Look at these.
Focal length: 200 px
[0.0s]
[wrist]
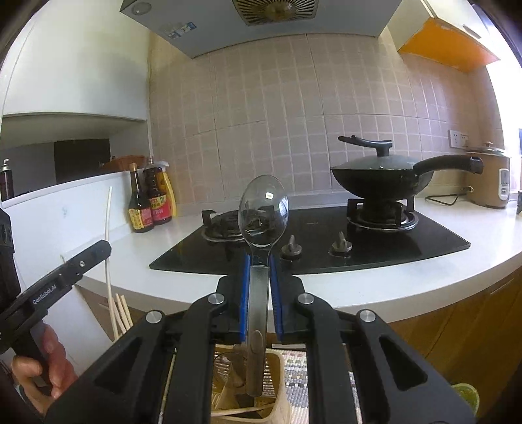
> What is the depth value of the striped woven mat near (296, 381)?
About 8.3 in.
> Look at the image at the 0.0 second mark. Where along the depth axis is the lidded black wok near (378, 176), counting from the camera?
About 14.8 in.
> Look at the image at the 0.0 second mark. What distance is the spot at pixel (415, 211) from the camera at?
About 19.9 in.
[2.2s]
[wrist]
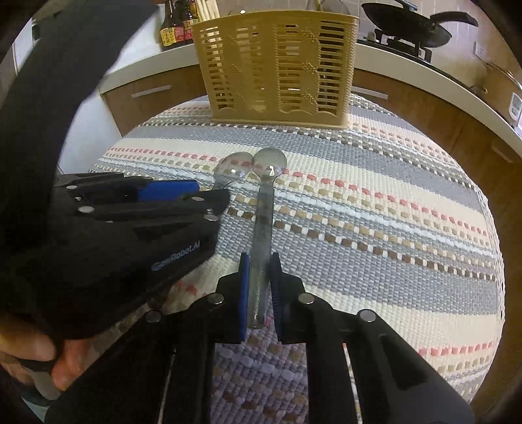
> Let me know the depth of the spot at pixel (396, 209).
About 5.8 in.
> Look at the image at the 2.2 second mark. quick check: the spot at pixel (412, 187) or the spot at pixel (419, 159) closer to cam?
The spot at pixel (412, 187).
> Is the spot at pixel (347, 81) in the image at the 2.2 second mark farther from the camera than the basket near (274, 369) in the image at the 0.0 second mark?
Yep.
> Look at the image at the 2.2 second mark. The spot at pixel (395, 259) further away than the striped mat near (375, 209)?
Nope.
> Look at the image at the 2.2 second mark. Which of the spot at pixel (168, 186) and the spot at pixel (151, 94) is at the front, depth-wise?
The spot at pixel (168, 186).
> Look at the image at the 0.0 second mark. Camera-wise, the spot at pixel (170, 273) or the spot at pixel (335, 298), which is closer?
The spot at pixel (335, 298).
